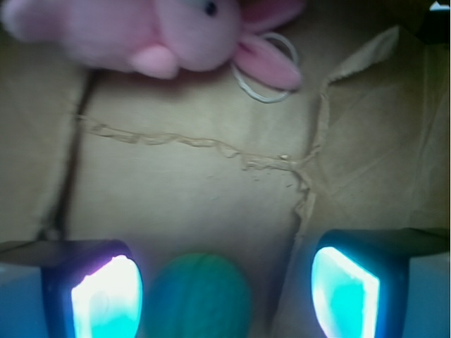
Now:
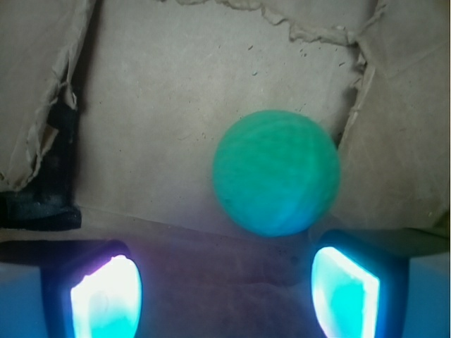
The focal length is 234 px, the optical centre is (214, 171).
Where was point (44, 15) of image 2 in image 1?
[27, 153]
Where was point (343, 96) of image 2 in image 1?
[292, 213]
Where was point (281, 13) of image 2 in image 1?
[234, 148]
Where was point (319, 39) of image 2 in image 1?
[268, 167]
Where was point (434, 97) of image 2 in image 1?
[376, 205]
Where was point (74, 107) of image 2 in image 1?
[58, 240]
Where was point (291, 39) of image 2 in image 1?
[243, 169]
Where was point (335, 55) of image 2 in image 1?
[283, 179]
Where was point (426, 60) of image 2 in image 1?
[366, 174]
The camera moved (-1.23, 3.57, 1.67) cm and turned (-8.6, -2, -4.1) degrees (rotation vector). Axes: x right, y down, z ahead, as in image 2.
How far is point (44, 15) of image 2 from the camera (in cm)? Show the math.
Match in image 1: (27, 153)
Lens distortion: too large to triangulate
Depth: about 8.8 cm
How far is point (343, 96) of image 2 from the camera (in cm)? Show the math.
Match in image 1: (292, 213)
Lens distortion: small
With the camera's turn undone = (292, 213) rotated by (8.6, 2, 4.1) degrees = (298, 183)
Parallax in y = 183 - 96 = 87 px
Pixels from centre = 183 - 171 = 12 px
Depth = (focal length * move down - pixels from centre * move ahead) / parallax = (234 * 3.57 - 12 * 1.67) / 87 = (835.38 - 20.04) / 87 = 815.34 / 87 = 9.4 cm
